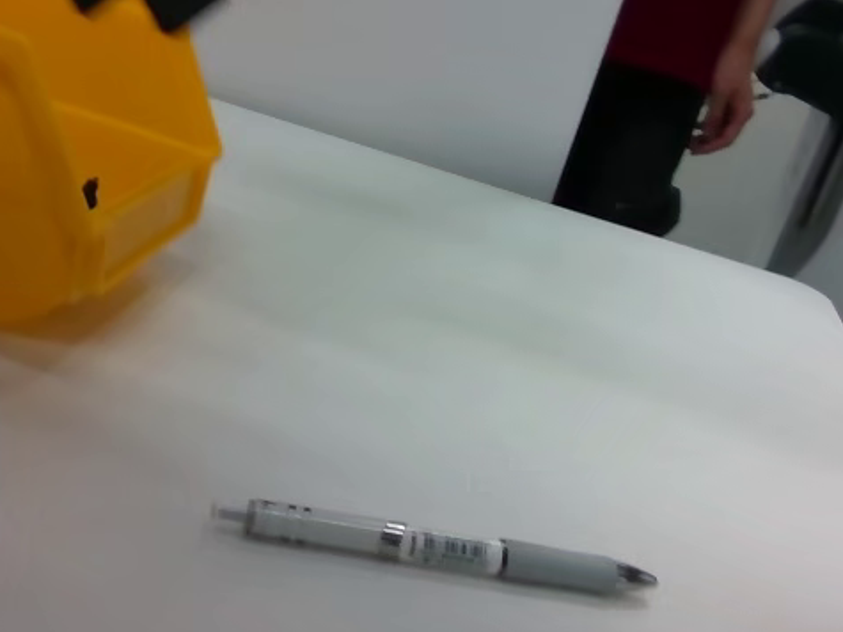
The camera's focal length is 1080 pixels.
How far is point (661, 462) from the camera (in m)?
0.46
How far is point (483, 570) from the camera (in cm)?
35.1
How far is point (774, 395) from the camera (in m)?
0.56
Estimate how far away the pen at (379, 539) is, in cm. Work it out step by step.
Real size: about 14.9 cm
Edges: (215, 513), (656, 585)
Size in the image = sqrt((656 - 215)^2 + (585 - 513)^2) = 447 px
Depth = focal length * real size / size in the image = 1080 * 14.9 / 447 = 36.0 cm
